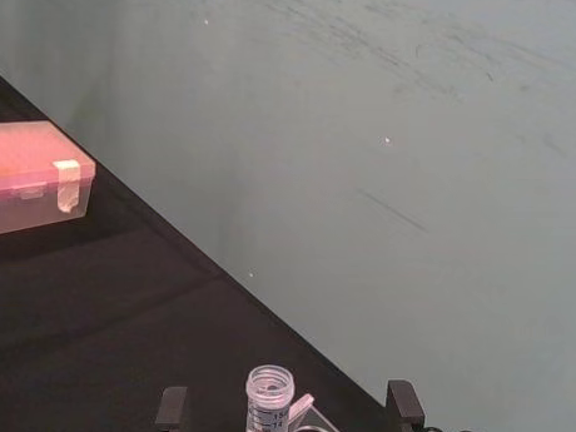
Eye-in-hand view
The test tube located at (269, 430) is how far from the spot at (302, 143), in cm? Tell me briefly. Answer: Somewhere around 64.7 cm.
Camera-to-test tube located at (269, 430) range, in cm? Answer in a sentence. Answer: The depth is 18.7 cm.
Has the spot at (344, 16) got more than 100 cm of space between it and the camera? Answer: No.
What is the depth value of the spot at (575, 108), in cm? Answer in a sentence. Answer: It's 57.0 cm away.
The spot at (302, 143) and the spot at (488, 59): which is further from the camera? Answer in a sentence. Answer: The farther one is the spot at (302, 143).
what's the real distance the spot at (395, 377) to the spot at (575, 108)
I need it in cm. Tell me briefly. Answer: Looks like 46.9 cm.
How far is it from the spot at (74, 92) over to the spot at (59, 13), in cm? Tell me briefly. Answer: Somewhere around 18.0 cm.
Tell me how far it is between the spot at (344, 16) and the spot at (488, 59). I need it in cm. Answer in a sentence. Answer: That's roughly 21.3 cm.
